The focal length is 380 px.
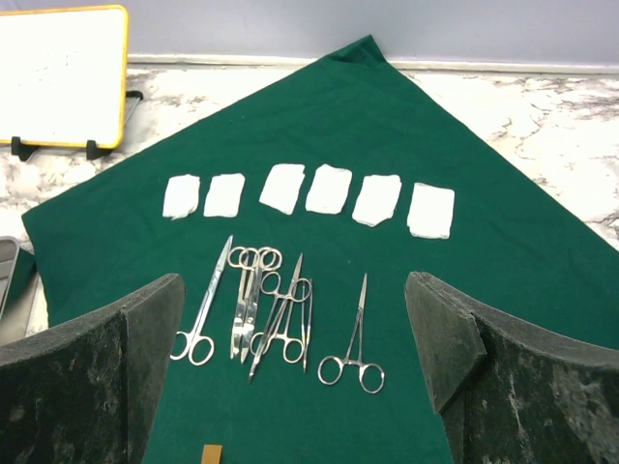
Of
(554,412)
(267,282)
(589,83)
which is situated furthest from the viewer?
(589,83)

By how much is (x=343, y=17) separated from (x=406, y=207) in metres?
0.325

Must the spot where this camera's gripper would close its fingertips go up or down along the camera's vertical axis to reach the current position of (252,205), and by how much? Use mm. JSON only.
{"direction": "up", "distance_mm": 56}

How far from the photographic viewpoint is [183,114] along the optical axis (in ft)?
2.055

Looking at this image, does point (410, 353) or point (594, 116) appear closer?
point (410, 353)

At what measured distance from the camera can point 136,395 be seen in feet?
0.350

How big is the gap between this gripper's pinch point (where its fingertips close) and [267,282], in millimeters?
303

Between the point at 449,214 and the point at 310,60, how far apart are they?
14.45 inches

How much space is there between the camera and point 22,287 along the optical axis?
47.9cm

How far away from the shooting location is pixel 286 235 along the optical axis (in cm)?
47.4

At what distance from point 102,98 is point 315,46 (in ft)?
1.138

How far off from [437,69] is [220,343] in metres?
0.506

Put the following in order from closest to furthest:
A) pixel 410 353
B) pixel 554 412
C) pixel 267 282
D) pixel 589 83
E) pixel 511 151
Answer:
pixel 554 412 → pixel 410 353 → pixel 267 282 → pixel 511 151 → pixel 589 83

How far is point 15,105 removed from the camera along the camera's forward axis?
0.615 m

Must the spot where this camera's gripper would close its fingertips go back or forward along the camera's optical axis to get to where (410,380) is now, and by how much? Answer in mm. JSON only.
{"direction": "forward", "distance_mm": 220}

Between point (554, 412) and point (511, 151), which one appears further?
point (511, 151)

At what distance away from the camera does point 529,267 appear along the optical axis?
0.404 m

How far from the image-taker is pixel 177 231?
0.506 m

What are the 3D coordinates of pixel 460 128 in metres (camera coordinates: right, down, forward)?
(0.203, -0.144, 0.514)

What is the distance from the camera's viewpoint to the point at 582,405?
2.22 inches

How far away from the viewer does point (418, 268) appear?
0.425m

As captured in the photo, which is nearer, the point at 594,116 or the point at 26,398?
the point at 26,398

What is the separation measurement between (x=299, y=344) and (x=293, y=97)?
1.245 ft

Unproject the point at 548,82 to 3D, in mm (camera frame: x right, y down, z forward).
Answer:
(337, -214, 533)

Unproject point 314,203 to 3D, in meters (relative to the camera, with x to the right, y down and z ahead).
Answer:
(0.005, -0.039, 0.489)

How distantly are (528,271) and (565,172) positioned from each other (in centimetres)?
14.8

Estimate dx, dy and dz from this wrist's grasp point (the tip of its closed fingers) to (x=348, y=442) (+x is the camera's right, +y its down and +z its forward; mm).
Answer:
(42, 176, 203)
